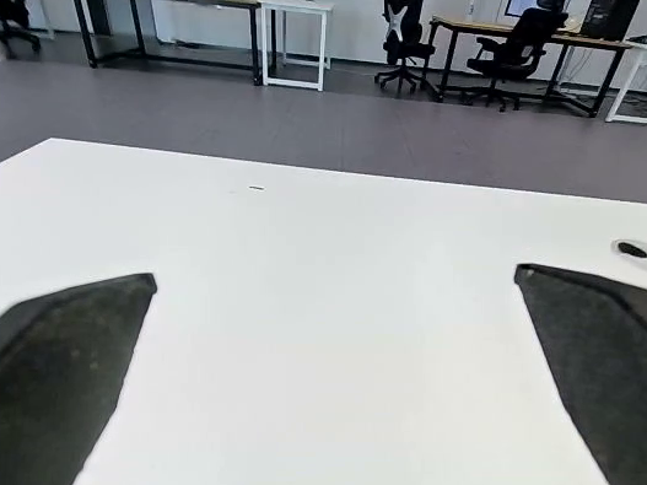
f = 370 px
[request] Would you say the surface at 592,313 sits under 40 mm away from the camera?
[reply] No.
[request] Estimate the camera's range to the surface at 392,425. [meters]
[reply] 0.228 m.
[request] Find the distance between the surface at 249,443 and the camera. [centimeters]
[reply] 20.8 cm.
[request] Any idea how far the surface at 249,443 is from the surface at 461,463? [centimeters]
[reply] 12.4 cm.
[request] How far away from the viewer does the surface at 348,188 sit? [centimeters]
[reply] 51.5 cm.
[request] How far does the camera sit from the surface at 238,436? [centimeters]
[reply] 21.1 cm.
